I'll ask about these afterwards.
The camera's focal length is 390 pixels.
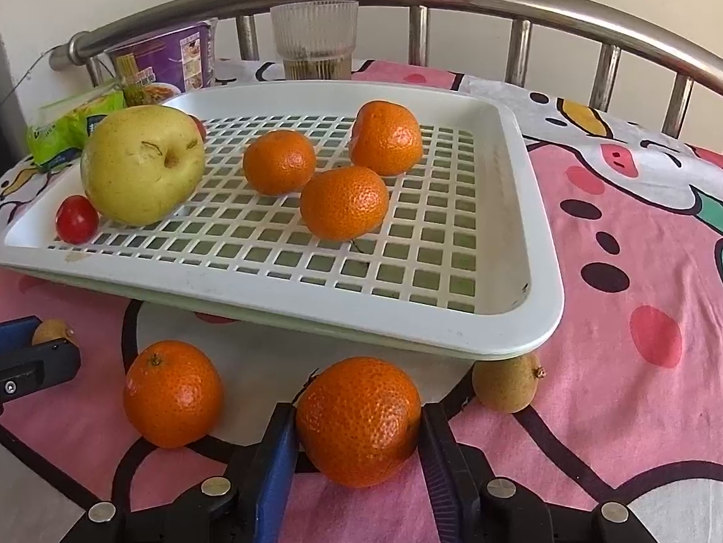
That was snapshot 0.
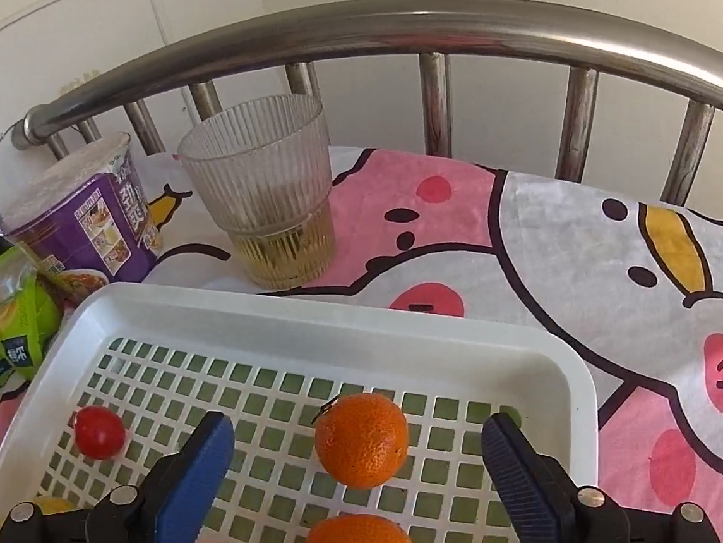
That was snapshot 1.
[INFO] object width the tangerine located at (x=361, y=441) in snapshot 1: 3.7 centimeters
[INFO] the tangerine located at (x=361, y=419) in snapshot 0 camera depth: 10.2 centimeters
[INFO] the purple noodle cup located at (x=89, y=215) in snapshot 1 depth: 22.1 centimeters
